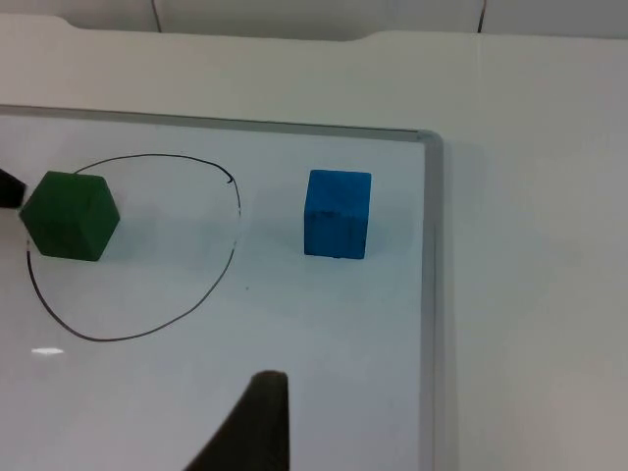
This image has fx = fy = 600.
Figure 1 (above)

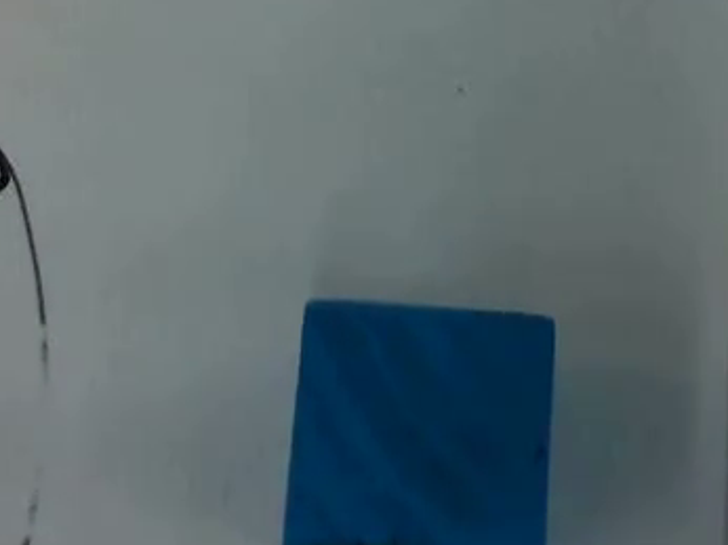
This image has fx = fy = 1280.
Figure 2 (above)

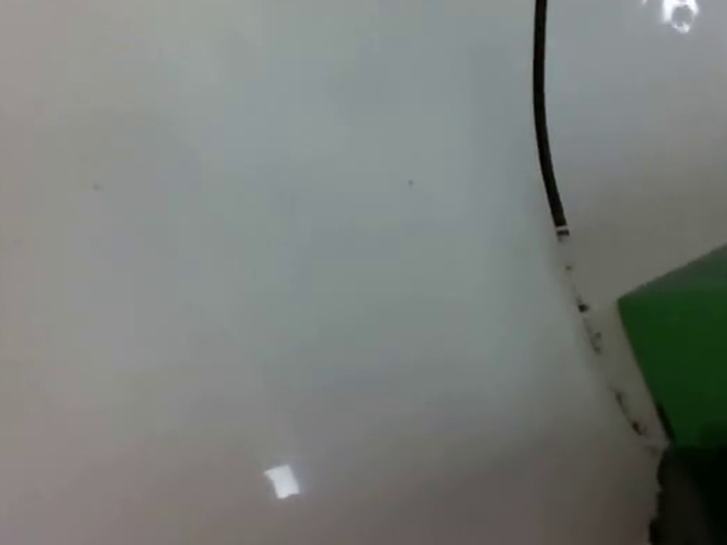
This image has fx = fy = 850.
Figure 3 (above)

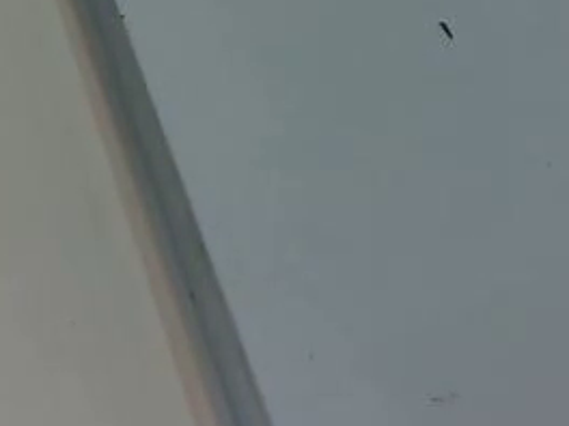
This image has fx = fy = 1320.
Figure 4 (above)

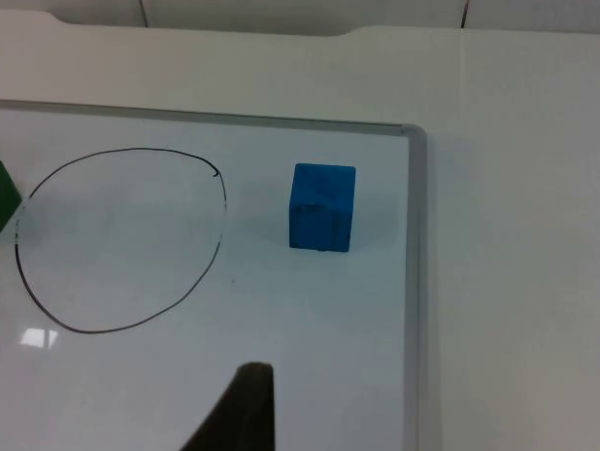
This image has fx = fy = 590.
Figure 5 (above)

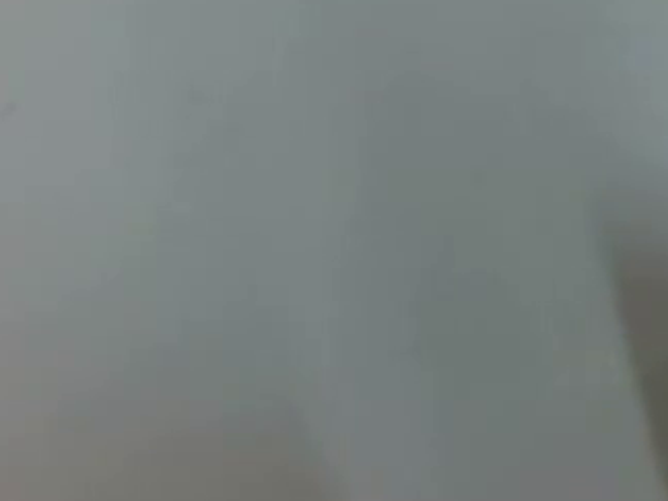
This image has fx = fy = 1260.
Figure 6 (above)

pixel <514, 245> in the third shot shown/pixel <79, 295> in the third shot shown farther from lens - Pixel <514, 245> in the third shot shown
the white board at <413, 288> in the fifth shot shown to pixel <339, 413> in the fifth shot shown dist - 5 inches
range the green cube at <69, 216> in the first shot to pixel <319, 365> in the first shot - 9 inches
